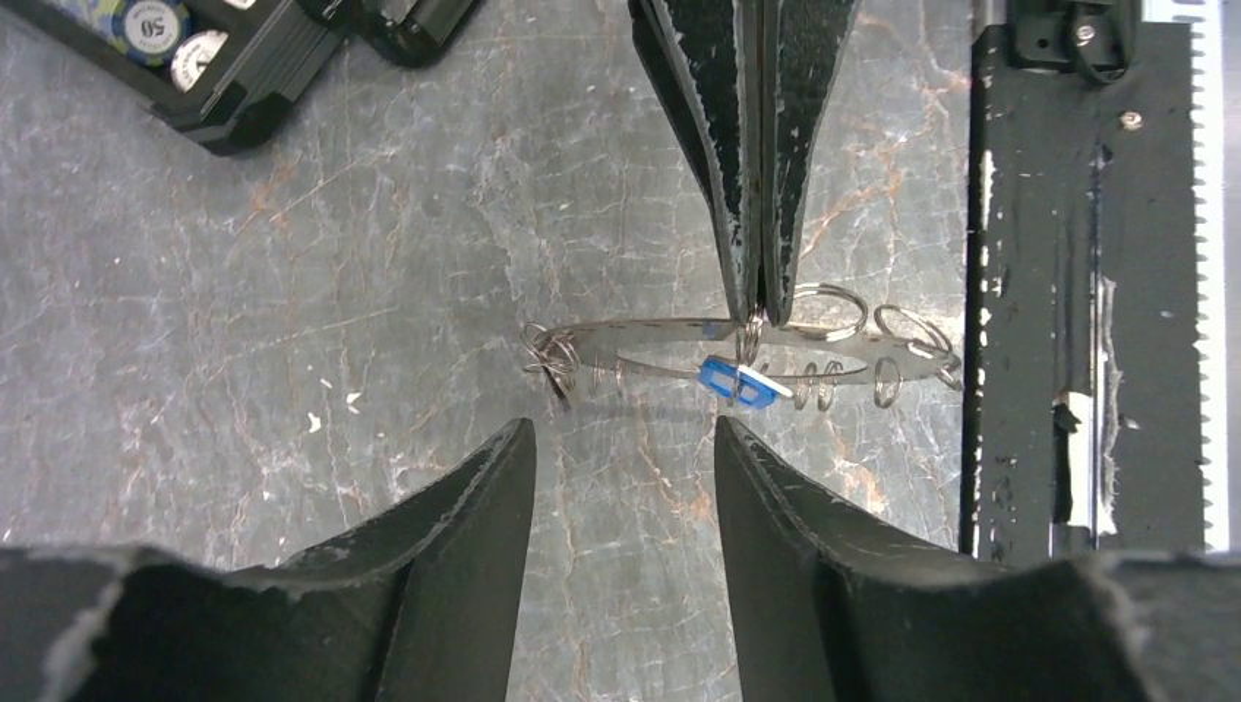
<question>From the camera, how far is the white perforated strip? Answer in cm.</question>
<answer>About 33.7 centimetres.</answer>
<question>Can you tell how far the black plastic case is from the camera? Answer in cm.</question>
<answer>About 32.3 centimetres.</answer>
